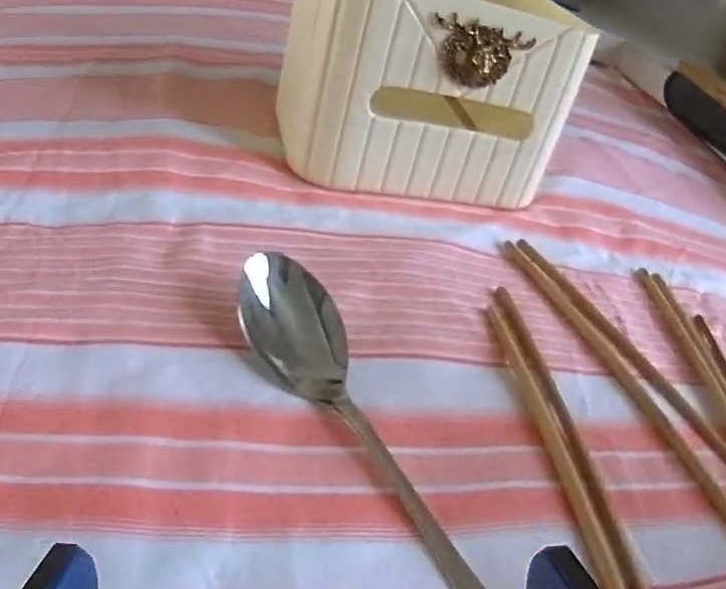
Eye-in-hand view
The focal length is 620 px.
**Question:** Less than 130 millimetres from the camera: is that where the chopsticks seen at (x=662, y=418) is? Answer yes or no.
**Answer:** no

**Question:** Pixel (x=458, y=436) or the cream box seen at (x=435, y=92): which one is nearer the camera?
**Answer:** pixel (x=458, y=436)

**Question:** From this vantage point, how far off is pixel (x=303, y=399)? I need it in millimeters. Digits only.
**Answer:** 225

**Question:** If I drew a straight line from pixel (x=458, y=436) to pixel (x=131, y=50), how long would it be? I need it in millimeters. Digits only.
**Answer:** 407

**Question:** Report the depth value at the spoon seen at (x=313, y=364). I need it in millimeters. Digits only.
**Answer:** 228

